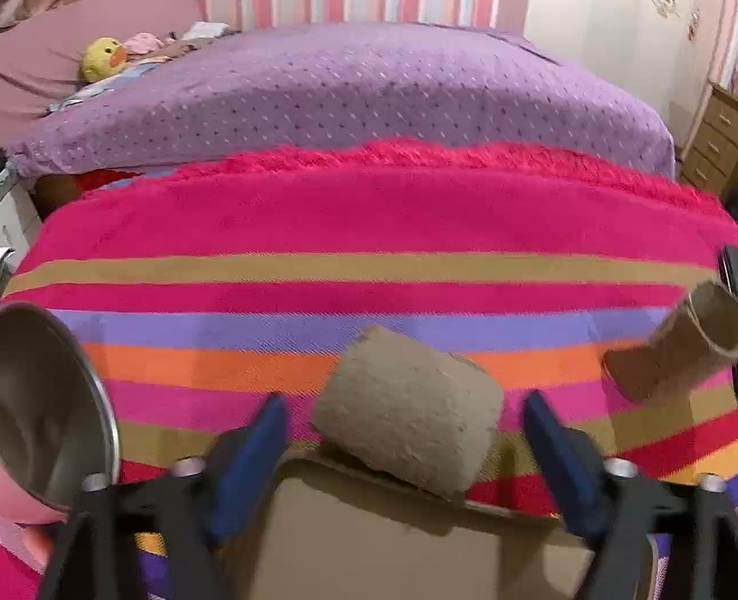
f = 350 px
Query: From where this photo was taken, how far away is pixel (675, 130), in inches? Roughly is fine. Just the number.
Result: 64
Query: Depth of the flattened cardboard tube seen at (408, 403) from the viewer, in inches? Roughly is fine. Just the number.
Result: 4
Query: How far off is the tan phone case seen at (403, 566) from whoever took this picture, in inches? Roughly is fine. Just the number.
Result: 4
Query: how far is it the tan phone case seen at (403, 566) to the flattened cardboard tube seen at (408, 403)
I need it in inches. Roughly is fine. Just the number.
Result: 2
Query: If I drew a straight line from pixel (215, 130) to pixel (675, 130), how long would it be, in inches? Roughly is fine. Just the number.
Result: 112
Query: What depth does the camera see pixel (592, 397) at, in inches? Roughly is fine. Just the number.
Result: 5
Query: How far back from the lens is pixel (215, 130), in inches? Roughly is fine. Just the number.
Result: 28
